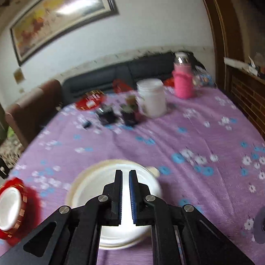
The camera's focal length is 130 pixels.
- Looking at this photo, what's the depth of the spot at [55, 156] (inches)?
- Around 13.5 in.
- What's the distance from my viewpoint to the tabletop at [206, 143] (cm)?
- Around 27.3 cm.
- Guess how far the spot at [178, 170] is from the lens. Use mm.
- Around 236 mm.
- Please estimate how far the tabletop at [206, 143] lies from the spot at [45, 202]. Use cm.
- Around 42.6 cm.
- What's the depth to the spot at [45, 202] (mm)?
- Around 214 mm.
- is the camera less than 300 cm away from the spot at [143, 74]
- Yes.
